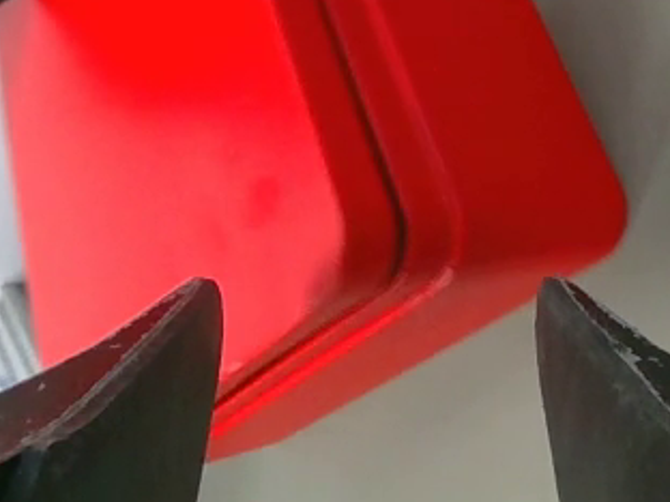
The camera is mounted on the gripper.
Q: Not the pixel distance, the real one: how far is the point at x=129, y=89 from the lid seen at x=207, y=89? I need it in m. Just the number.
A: 0.047
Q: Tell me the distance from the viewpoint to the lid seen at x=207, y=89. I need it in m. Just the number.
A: 0.190
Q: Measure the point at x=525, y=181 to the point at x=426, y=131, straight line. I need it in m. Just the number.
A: 0.025
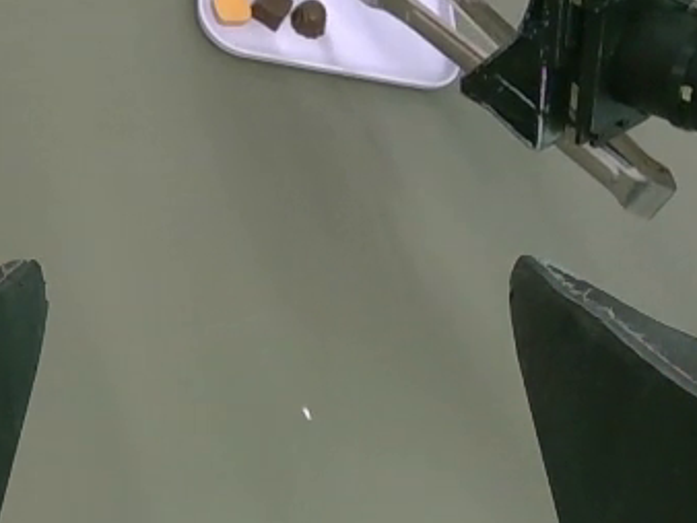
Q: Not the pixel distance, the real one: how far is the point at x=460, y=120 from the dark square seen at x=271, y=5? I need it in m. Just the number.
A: 0.179
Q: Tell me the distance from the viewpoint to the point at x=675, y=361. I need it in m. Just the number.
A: 0.099
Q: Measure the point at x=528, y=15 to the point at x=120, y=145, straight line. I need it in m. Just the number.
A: 0.263
